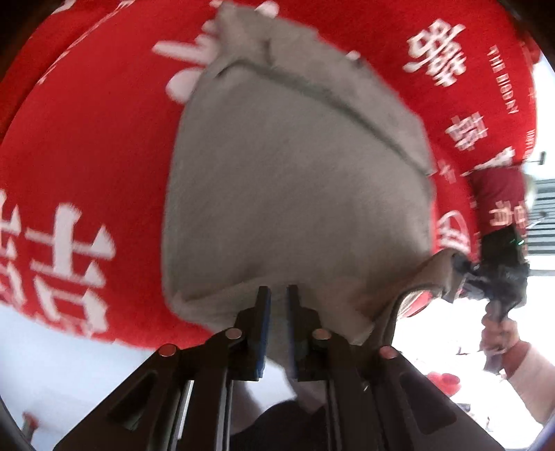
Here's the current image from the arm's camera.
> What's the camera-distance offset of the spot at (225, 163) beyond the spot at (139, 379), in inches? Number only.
4.0
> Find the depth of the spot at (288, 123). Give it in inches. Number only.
6.8
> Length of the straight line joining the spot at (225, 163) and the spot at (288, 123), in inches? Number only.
2.8
